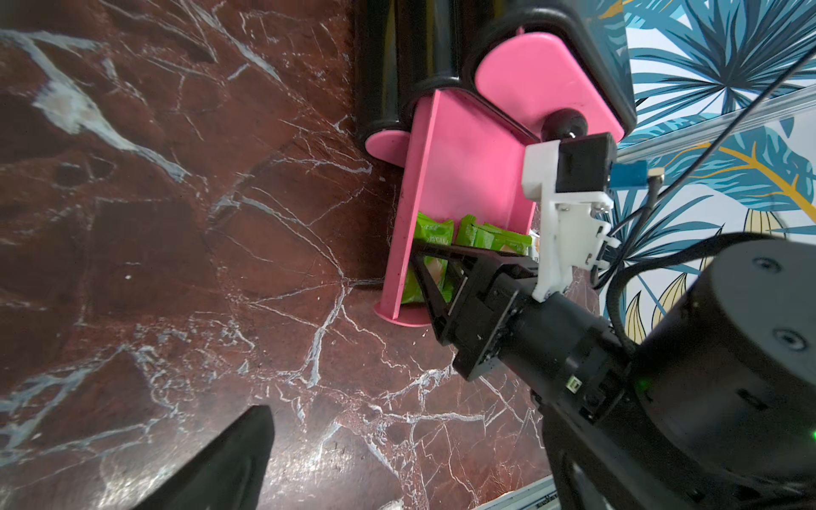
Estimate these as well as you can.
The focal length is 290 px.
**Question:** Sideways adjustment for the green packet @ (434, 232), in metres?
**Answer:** Roughly 0.024 metres to the right for the green packet @ (434, 232).

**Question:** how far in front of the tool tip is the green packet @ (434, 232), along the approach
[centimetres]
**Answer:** 15.8 centimetres or so.

